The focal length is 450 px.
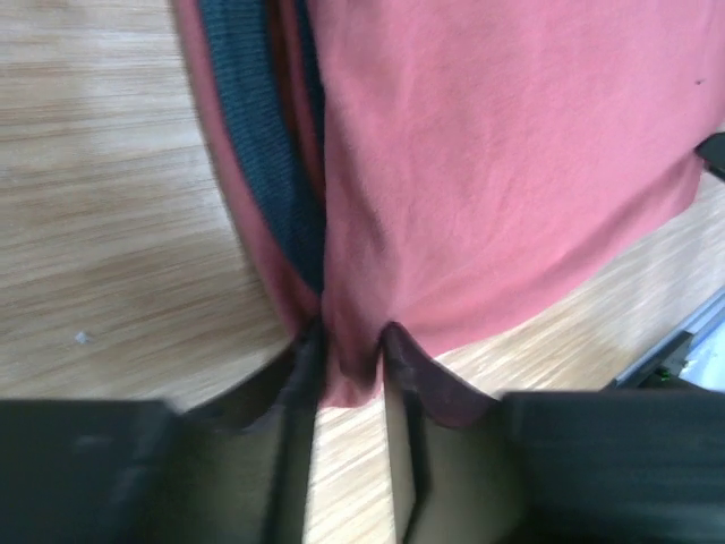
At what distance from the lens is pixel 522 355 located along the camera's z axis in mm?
258

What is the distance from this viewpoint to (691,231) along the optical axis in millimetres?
381

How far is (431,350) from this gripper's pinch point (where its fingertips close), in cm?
5.3

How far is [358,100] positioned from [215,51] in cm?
3.8

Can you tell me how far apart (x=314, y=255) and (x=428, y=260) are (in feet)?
0.14

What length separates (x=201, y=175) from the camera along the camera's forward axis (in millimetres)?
112

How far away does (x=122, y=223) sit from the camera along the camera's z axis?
0.343 ft

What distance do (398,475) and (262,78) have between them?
3.99 inches

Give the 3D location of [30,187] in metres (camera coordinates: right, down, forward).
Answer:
(-0.069, -0.018, 0.091)

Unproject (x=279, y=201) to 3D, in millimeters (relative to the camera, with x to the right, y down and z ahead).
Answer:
(-24, -20, 124)

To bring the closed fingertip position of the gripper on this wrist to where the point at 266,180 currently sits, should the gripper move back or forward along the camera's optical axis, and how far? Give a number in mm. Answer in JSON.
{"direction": "back", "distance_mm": 29}

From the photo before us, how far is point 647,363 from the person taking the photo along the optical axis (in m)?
0.42

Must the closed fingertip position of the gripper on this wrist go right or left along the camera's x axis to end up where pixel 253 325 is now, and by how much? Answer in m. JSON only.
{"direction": "left", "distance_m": 0.031}

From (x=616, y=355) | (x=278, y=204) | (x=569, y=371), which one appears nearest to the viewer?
(x=278, y=204)

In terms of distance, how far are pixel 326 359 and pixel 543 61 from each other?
0.430 ft

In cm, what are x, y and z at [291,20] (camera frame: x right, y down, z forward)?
(-1.8, -6.3, 10.9)

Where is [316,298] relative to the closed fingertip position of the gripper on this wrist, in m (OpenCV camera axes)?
(-0.012, -0.010, -0.006)

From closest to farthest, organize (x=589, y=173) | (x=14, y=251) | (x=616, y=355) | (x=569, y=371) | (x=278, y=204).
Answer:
(x=14, y=251), (x=278, y=204), (x=589, y=173), (x=569, y=371), (x=616, y=355)

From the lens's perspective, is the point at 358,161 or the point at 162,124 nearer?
the point at 162,124

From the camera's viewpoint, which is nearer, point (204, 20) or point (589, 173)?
point (204, 20)

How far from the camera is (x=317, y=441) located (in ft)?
0.57

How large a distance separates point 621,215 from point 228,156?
228 mm

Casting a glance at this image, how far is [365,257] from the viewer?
136 mm

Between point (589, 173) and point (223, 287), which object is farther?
point (589, 173)

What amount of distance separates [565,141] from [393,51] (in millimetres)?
101

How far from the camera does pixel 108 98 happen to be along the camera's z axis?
0.311 feet

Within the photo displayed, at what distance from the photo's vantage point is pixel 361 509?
0.21 metres
